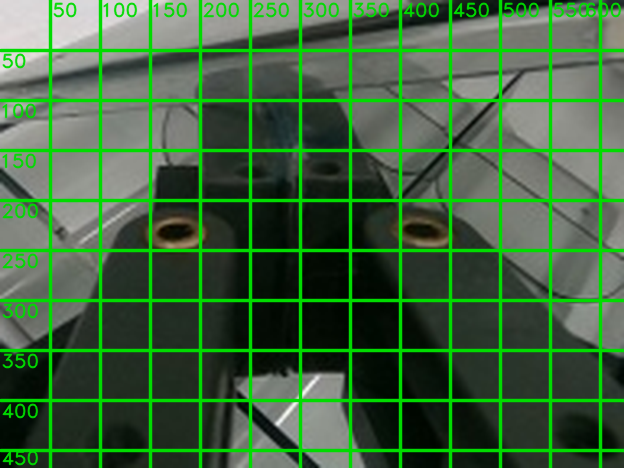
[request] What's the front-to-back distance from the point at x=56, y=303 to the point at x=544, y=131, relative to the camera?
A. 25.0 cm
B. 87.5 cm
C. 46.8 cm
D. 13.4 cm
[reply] D. 13.4 cm
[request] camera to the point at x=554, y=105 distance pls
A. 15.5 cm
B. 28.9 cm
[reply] B. 28.9 cm
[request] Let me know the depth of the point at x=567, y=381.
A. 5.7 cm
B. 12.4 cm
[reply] A. 5.7 cm
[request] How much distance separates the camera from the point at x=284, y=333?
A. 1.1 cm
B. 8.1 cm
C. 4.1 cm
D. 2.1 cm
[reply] B. 8.1 cm
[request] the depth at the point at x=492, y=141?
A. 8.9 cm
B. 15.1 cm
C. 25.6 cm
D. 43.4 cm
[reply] C. 25.6 cm
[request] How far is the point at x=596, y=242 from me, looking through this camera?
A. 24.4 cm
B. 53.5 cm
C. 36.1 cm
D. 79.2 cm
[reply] A. 24.4 cm
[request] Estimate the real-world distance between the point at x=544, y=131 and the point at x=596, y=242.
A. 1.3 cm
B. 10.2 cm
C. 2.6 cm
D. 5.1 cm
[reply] D. 5.1 cm
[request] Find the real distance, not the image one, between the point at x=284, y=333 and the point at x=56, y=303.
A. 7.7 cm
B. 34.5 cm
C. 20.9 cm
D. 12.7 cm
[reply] A. 7.7 cm
